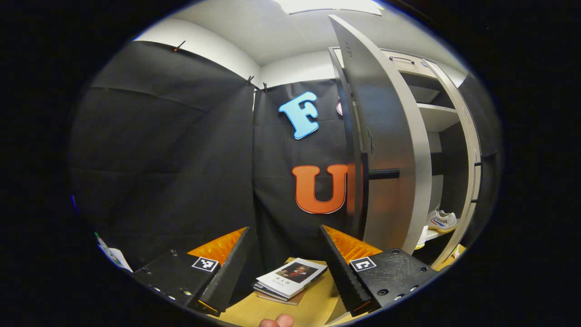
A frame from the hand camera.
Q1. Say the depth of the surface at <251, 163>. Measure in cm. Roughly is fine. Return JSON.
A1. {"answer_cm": 87}

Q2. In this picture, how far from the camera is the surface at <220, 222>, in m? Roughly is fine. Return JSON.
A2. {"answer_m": 0.63}

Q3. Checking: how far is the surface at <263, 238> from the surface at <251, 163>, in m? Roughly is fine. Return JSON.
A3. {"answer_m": 0.56}

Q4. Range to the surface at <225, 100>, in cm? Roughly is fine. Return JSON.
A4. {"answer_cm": 68}

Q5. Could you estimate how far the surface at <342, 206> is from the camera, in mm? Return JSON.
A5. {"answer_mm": 681}

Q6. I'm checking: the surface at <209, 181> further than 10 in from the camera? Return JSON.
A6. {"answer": true}

